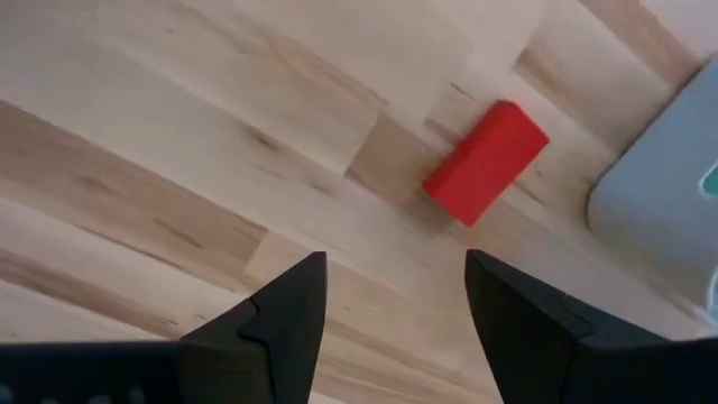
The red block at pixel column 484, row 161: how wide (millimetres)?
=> 33 millimetres
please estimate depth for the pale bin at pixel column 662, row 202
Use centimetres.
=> 16.8 centimetres
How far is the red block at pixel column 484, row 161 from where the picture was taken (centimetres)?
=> 18.1 centimetres
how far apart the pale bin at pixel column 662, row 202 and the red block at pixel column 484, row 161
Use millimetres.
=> 83 millimetres
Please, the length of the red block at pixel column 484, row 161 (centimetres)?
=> 6.1 centimetres
